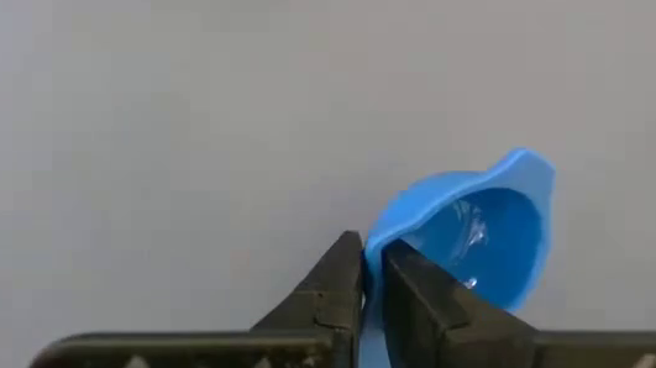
**the depth at the blue cup at x=483, y=231? A rough figure will do. Answer in a sentence.**
Relative to the camera, the blue cup at x=483, y=231 sits at a depth of 5 inches.

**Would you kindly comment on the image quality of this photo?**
The picture is a little soft and low in detail, though the main object is still easy to make out.

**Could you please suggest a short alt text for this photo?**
Dark gripper holding a blue cup-like container

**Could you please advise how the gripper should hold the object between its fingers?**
Please keep a steady, gentle grip on its rim so that it neither slips nor gets squashed.

